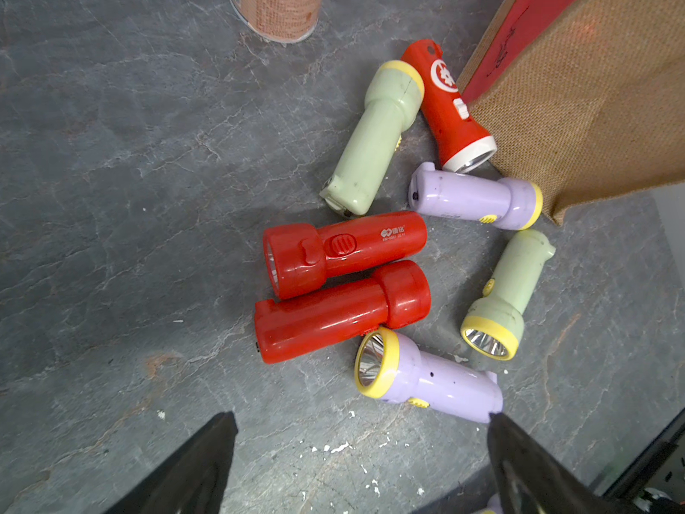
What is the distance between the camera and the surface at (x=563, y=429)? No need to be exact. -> 28 cm
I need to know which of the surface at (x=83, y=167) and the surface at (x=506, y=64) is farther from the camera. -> the surface at (x=506, y=64)
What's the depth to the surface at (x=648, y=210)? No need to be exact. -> 38 cm
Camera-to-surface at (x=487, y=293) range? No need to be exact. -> 25 cm
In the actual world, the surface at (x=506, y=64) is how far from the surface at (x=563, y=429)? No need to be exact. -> 33 cm
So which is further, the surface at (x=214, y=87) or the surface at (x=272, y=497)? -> the surface at (x=214, y=87)
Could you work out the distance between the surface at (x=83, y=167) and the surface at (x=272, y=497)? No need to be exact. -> 23 cm
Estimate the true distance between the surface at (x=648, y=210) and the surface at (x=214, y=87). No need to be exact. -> 56 cm
